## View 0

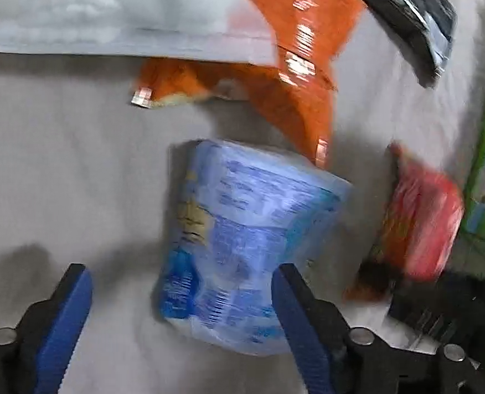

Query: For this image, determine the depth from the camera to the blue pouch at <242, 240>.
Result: About 11.4 centimeters.
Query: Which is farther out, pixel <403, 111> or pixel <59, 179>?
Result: Pixel <403, 111>.
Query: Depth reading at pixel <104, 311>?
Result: About 10.9 centimeters.
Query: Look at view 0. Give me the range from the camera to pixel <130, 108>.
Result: About 10.1 centimeters.
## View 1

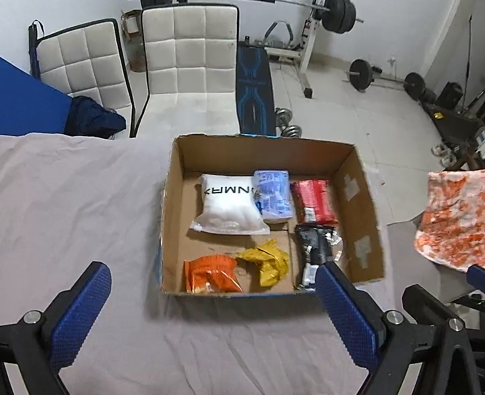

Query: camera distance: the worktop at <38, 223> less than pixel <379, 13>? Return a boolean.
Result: True
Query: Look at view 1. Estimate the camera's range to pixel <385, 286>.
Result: About 43.6 centimeters.
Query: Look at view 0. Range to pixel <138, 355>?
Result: About 11.7 centimeters.
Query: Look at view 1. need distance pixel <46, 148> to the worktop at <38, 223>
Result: About 20.7 centimeters.
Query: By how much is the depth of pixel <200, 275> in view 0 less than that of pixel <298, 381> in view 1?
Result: 22.0 centimeters.
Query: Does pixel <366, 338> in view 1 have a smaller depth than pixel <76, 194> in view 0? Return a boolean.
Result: True
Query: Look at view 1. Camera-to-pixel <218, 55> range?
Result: About 93.1 centimeters.
